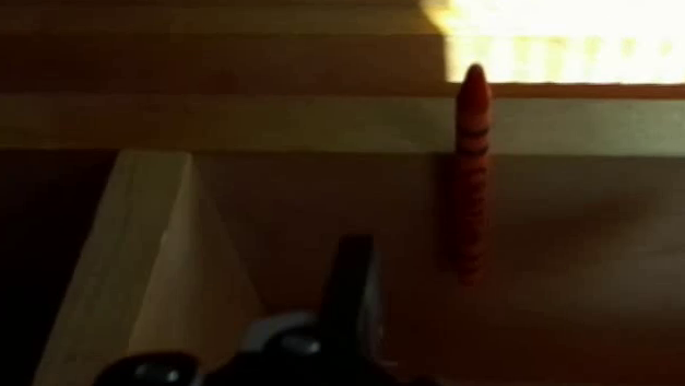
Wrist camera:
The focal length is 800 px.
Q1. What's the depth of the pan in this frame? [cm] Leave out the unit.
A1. No pan in view.

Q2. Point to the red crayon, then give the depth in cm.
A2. [472, 172], 18.2 centimeters

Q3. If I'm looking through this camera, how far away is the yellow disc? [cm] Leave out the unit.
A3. Not in the image.

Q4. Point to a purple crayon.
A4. No purple crayon visible.

